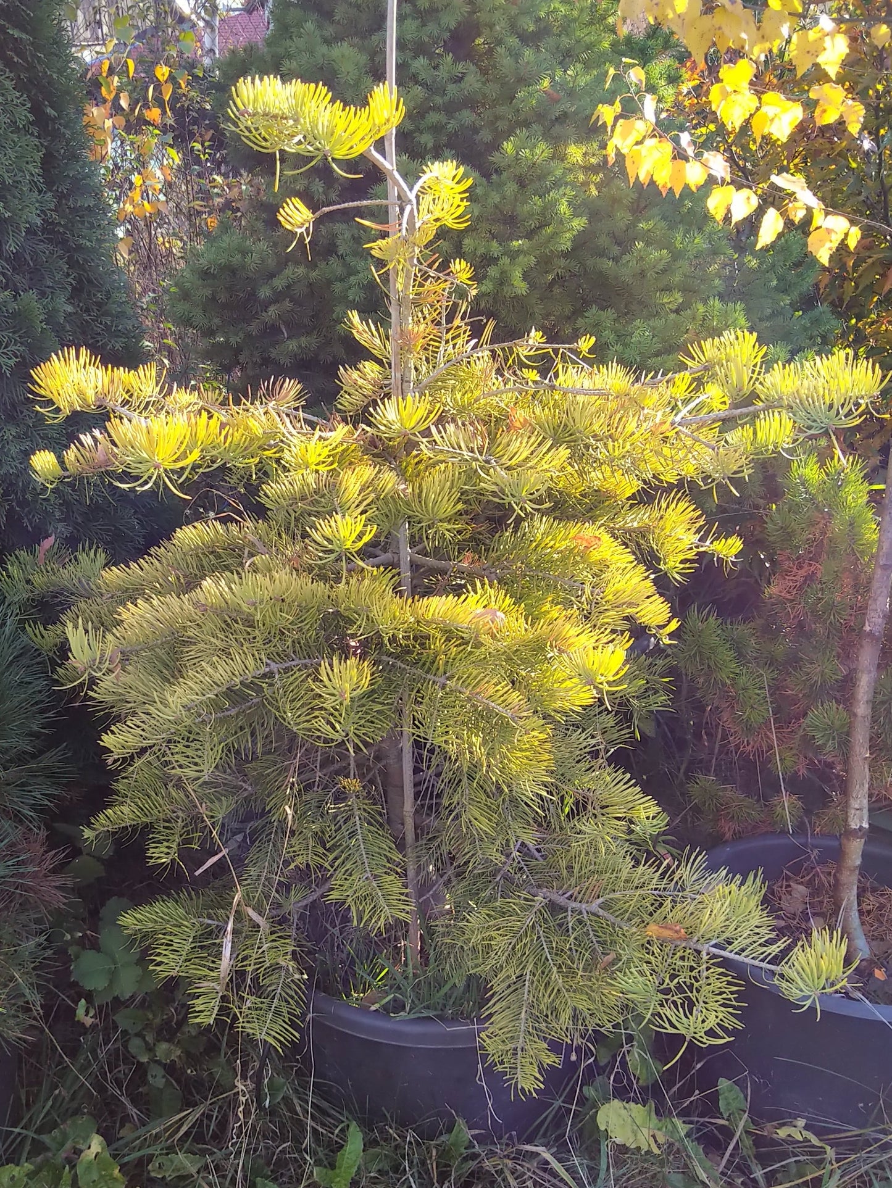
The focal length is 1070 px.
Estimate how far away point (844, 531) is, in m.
2.008
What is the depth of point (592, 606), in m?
1.583
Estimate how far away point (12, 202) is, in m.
2.019
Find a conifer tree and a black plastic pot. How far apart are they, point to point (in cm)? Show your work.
Conifer tree: pixel (424, 640), depth ≈ 149.4 cm
Black plastic pot: pixel (421, 1073), depth ≈ 172.5 cm
Gap across the image ≈ 70.9 cm
Depth gap = 172.5 − 149.4 = 23.1 cm
Total distance = √(gap across the image² + depth gap²) = √(70.9² + 23.1²) = 74.6 cm
